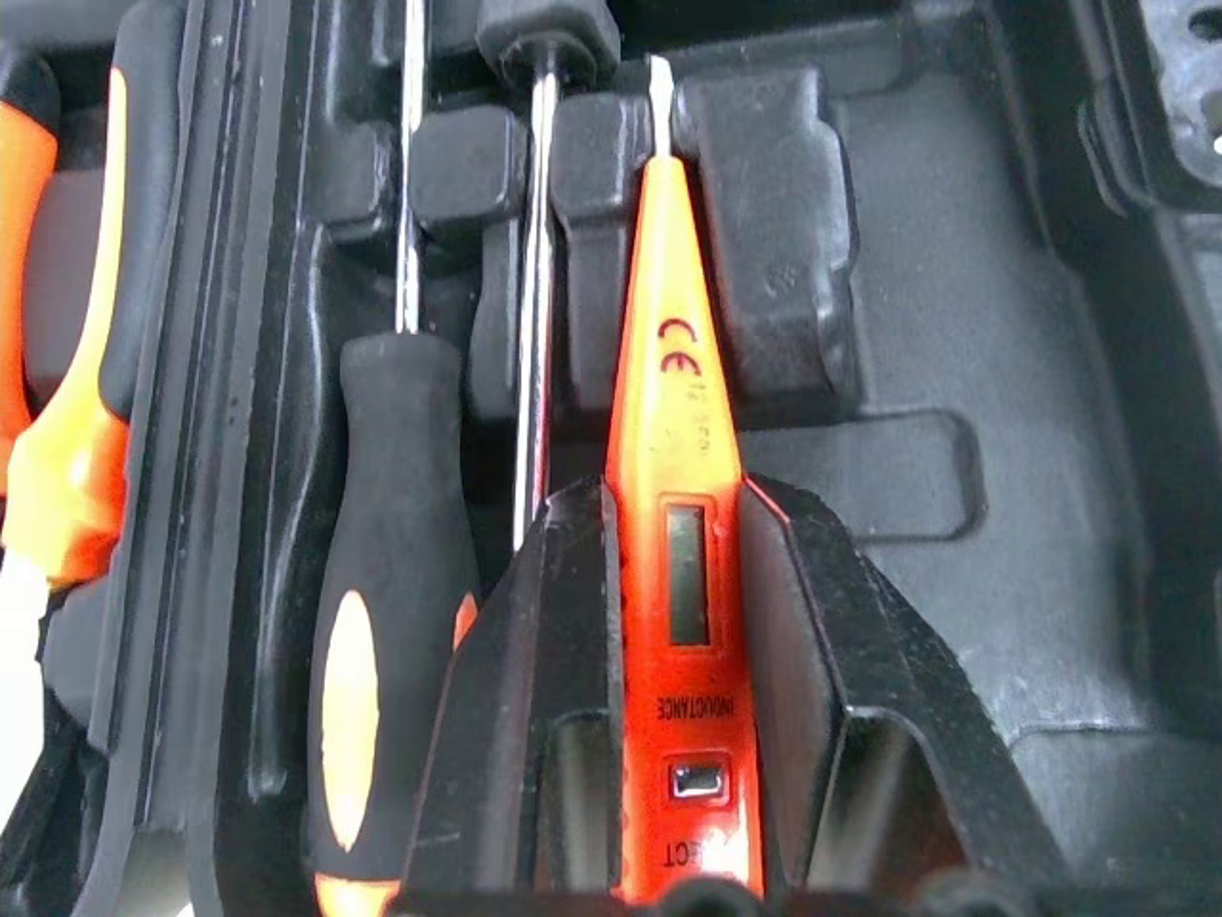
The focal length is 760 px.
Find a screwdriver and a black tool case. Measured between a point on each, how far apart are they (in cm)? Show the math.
Screwdriver: at (673, 453), depth ≈ 9.5 cm
Black tool case: at (961, 195), depth ≈ 11.5 cm
Difference across the image ≈ 6.1 cm
Depth difference = 11.5 - 9.5 = 2.0 cm
Straight-line distance = √(difference across the image² + depth difference²) = √(6.1² + 2.0²) = 6.4 cm
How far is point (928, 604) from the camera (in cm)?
10.4
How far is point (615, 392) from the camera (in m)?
0.102
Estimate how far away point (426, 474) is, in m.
0.106
